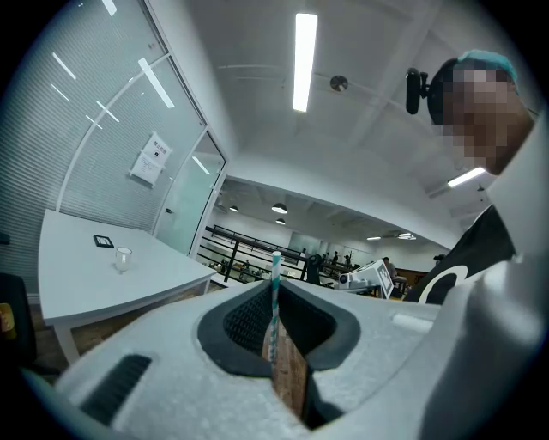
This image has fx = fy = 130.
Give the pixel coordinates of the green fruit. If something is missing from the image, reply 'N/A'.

N/A

